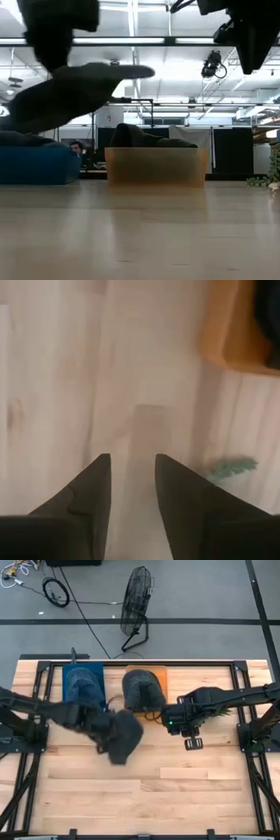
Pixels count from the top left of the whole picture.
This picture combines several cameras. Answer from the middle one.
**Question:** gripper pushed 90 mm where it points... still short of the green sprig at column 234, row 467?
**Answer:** Yes

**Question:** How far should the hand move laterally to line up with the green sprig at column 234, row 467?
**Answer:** 0.14 m right.

